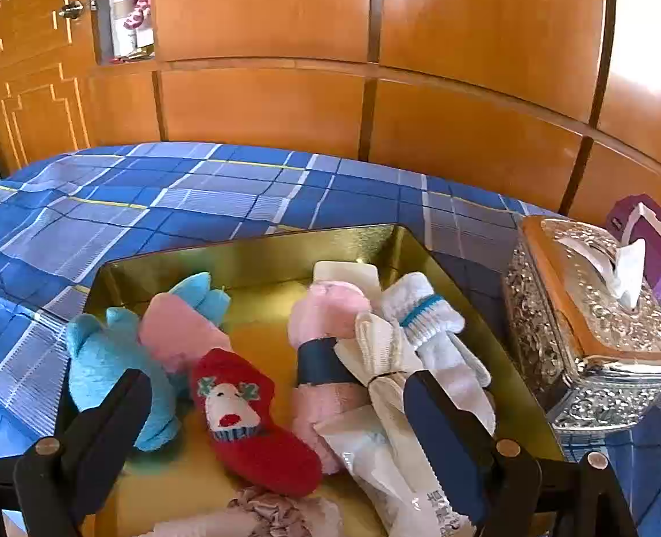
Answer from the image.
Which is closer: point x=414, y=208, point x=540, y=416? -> point x=540, y=416
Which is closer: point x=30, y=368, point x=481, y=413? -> point x=481, y=413
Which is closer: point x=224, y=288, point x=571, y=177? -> point x=224, y=288
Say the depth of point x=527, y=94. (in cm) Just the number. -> 44.0
